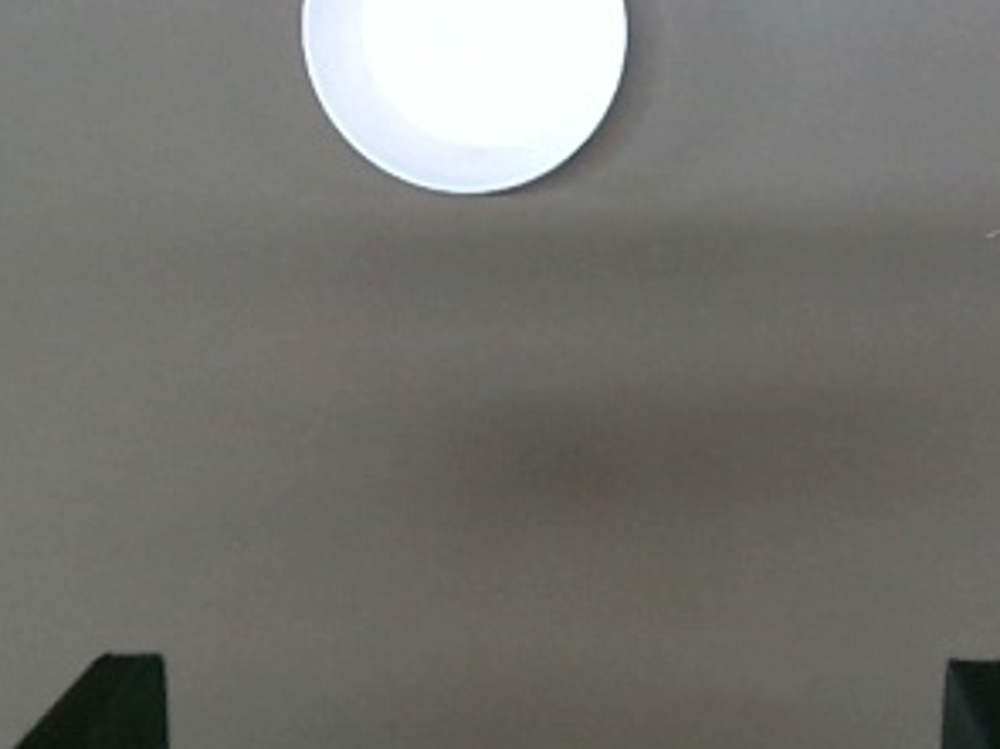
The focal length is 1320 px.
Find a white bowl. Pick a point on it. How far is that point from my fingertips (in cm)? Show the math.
Where the fingertips would meet: at (562, 684), depth: about 16.4 cm
White bowl: at (466, 5), depth: about 52.1 cm
Forward = object depth - fingertip depth = 52.1 - 16.4 = 35.7 cm
Right of the fingertips: about -6.0 cm
Down from the fingertips: about -13.4 cm
Distance = sqrt(forward^2 + right^2 + down^2) = sqrt(35.7^2 + (-6.0)^2 + (-13.4)^2) = 38.6 cm
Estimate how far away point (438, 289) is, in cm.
54.1
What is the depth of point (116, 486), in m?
0.559
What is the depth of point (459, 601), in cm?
56.0
